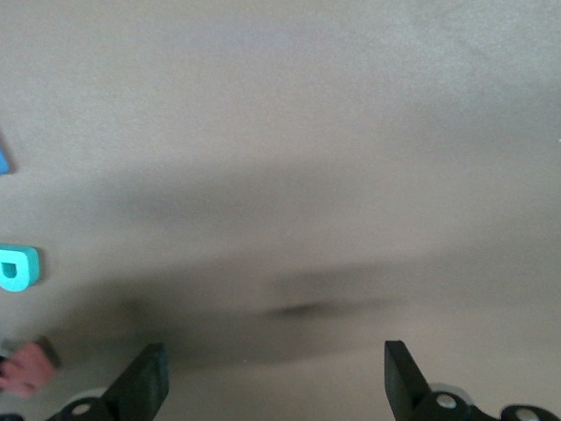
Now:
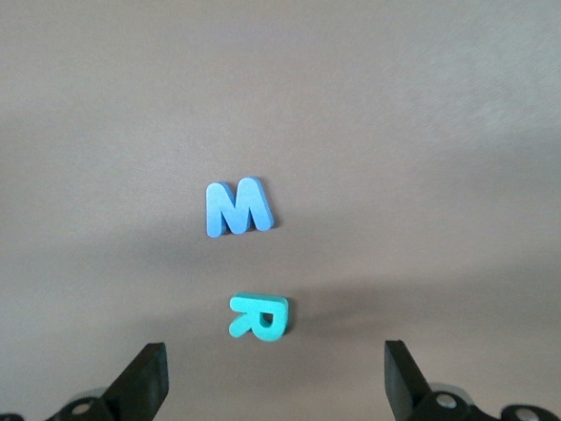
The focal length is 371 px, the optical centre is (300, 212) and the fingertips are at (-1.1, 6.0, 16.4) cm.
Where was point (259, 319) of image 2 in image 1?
[1, 270]
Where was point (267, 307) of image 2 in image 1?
[9, 258]
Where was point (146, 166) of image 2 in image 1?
out of view
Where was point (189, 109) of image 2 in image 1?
out of view
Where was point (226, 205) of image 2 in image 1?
out of view
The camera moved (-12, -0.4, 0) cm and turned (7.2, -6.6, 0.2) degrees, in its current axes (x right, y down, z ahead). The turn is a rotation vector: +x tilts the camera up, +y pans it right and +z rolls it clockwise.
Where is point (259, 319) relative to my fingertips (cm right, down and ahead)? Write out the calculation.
In image 1: (1, 270)
Lens distortion: small
Corrected for the turn = (1, 270) rotated by (-7.2, 6.6, -0.2) degrees = (59, 313)
Disparity in x = 59 - 259 = -200 px
Pixels from centre = 59 - 300 = -241 px
Depth = (focal length · move right - pixels from centre · move ahead) / disparity = (371 · (-12) - (-241) · 0) / (-200) = (-4452 - 0) / (-200) = -4452 / (-200) = 22.3 cm
Right of the camera = (x - centre x) · depth / focal length = (259 - 300) · 22.3 / 371 = -2.5 cm
Down from the camera = (y - centre y) · depth / focal length = (319 - 212) · 22.3 / 371 = 6.4 cm
Offset = (right, down, depth) - fingertips = (-2.5, 6.4, 22.3) - (-1.1, 6.0, 16.4) = (-1.4, 0.4, 5.9) cm
Is that point where the fingertips would close? no
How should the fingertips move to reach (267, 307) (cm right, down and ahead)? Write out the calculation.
In image 1: (9, 258)
Lens distortion: small
Corrected for the turn = (9, 258) rotated by (-7.2, 6.6, -0.2) degrees = (67, 302)
Disparity in x = 67 - 267 = -200 px
Pixels from centre = 67 - 300 = -233 px
Depth = (focal length · move right - pixels from centre · move ahead) / disparity = (371 · (-12) - (-233) · 0) / (-200) = (-4452 - 0) / (-200) = -4452 / (-200) = 22.3 cm
Right of the camera = (x - centre x) · depth / focal length = (267 - 300) · 22.3 / 371 = -2.0 cm
Down from the camera = (y - centre y) · depth / focal length = (307 - 212) · 22.3 / 371 = 5.7 cm
Offset = (right, down, depth) - fingertips = (-2.0, 5.7, 22.3) - (-1.1, 6.0, 16.4) = (-0.9, -0.3, 5.9) cm
Is that point where the fingertips would close? no
